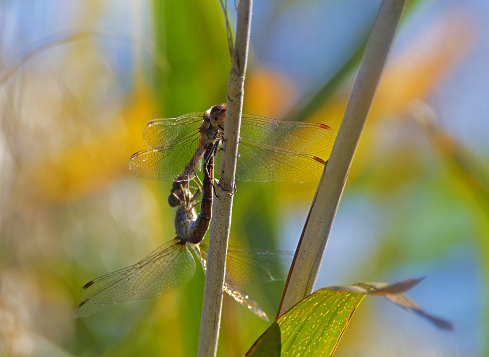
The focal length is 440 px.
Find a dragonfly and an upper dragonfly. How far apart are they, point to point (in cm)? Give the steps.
Dragonfly: pixel (183, 263), depth: about 12.2 cm
Upper dragonfly: pixel (255, 147), depth: about 10.6 cm
Offset across the image: about 3.7 cm
Depth offset = 12.2 - 10.6 = 1.6 cm
Straight-line distance = sqrt(offset across the image^2 + depth offset^2) = sqrt(3.7^2 + 1.6^2) = 4.0 cm
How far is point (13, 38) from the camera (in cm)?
16.4
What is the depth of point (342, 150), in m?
0.06
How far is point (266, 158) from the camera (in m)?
0.11
